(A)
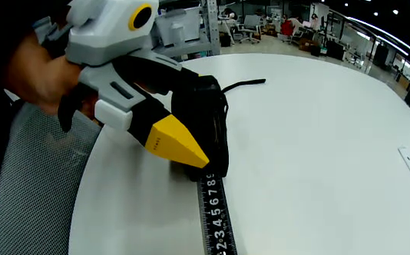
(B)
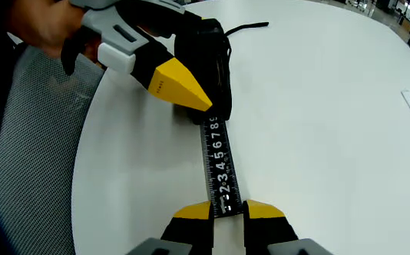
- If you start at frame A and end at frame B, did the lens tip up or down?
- Down.
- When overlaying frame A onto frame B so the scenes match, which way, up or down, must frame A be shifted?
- Up.
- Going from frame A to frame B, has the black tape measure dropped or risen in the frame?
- Risen.
